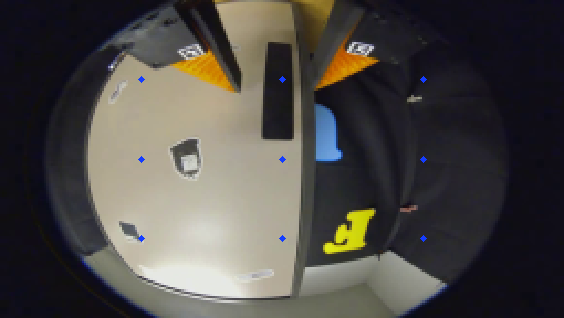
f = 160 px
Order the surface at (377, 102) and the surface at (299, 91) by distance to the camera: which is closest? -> The surface at (299, 91)
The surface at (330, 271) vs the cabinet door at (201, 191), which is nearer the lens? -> The cabinet door at (201, 191)
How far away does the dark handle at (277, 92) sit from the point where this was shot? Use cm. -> Approx. 15.7 centimetres
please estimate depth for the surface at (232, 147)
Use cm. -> Approx. 15.8 centimetres
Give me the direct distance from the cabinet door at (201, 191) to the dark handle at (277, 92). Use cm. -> Approx. 15.0 centimetres
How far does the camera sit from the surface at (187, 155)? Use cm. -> Approx. 14.9 centimetres
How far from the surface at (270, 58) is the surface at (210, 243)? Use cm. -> Approx. 27.2 centimetres
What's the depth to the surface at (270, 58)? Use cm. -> Approx. 15.3 centimetres
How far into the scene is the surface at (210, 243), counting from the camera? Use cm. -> Approx. 15.8 centimetres
